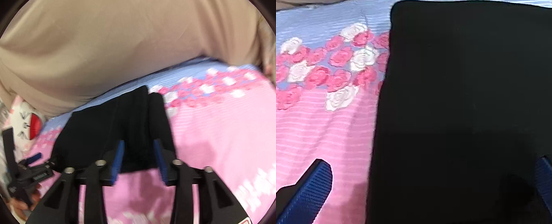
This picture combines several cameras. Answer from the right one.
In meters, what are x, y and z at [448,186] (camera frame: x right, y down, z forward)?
(0.022, 0.050, 0.160)

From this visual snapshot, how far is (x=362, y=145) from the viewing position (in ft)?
0.678

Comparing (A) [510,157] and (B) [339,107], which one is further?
(B) [339,107]

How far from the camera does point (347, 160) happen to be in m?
0.199

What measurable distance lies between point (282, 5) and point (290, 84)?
22.2 cm

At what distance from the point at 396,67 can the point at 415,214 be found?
0.129 meters

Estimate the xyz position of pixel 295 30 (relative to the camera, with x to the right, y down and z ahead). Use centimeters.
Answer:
(-19.0, -12.3, 34.9)

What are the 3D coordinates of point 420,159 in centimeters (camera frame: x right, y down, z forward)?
(0.4, 3.3, 17.4)

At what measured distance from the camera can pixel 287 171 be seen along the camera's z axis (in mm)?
202

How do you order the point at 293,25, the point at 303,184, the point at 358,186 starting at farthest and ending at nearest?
1. the point at 293,25
2. the point at 358,186
3. the point at 303,184

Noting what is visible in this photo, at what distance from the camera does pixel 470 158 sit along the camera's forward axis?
16.8cm

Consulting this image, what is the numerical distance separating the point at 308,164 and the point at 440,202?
119 millimetres

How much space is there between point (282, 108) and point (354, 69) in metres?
0.093

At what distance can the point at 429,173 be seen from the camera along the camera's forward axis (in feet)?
0.549

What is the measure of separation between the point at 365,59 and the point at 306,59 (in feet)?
0.296

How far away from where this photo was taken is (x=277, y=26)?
1.233ft

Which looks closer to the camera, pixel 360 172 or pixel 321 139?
pixel 360 172

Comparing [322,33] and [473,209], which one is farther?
[322,33]

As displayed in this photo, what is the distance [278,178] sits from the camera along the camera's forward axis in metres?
0.199

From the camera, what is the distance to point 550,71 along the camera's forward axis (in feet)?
0.621

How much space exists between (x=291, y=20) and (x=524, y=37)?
36.4 cm

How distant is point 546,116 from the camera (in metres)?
0.172

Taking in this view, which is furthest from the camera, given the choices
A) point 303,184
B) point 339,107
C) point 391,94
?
point 339,107
